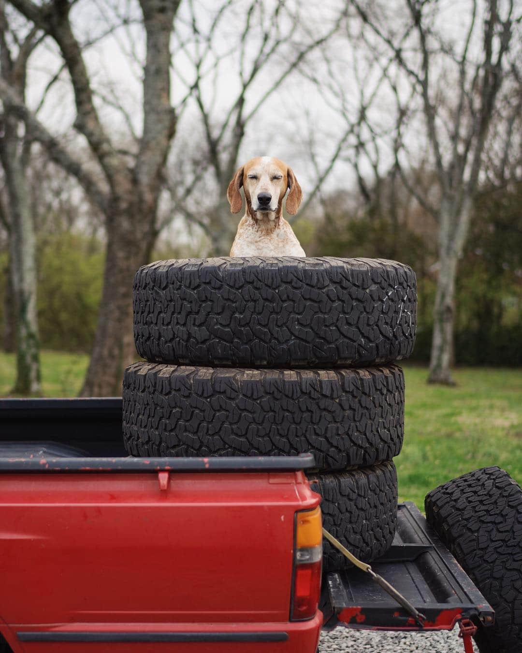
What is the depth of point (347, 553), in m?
2.154
